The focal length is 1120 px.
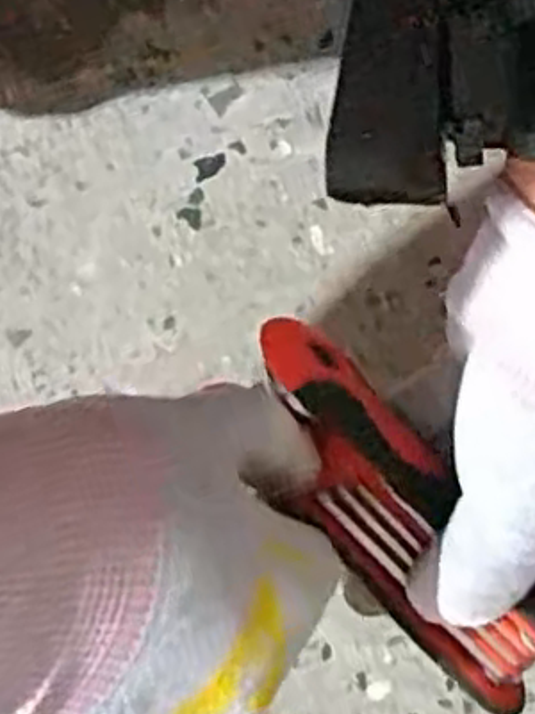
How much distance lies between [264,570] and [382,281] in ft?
0.60

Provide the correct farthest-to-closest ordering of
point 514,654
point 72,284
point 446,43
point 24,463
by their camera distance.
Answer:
point 72,284
point 514,654
point 446,43
point 24,463

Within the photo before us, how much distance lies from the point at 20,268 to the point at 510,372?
21.9 centimetres

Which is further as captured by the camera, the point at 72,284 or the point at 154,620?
the point at 72,284

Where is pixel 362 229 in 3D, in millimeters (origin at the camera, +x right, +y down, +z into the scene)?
(35, -46, 403)

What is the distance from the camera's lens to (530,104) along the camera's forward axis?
236 millimetres

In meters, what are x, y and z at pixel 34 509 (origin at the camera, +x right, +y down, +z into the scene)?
(-0.044, 0.029, 0.216)

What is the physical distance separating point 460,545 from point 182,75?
0.767ft

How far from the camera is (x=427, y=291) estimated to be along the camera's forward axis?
39.4 cm

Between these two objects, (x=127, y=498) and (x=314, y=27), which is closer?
(x=127, y=498)

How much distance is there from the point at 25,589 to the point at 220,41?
0.27 meters

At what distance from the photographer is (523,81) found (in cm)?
23.6

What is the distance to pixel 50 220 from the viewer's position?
1.358ft

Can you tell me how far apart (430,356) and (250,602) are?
176 millimetres

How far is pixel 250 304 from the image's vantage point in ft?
1.32

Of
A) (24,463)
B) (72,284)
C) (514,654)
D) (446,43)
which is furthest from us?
(72,284)

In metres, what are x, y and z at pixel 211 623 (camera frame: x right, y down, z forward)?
(-0.011, 0.054, 0.229)

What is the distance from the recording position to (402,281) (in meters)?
0.40

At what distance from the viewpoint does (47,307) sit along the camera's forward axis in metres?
0.41

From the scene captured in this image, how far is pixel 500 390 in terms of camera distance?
0.25m

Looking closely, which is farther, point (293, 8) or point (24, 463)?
point (293, 8)

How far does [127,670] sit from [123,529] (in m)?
0.03

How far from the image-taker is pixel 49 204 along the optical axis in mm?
415
